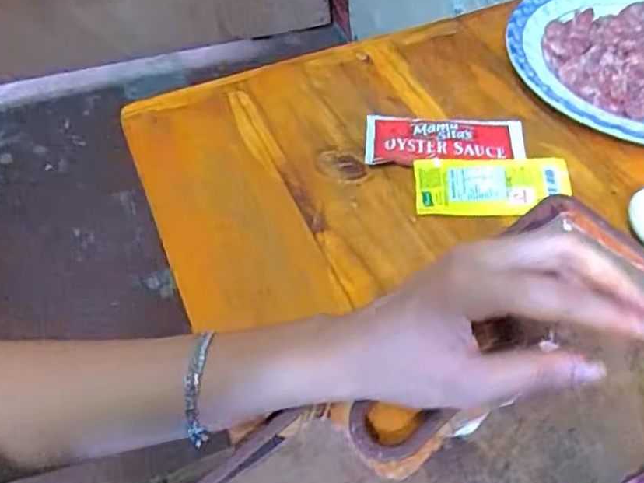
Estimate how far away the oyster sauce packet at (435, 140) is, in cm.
43.4
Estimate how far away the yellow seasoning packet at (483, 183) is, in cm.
40.7
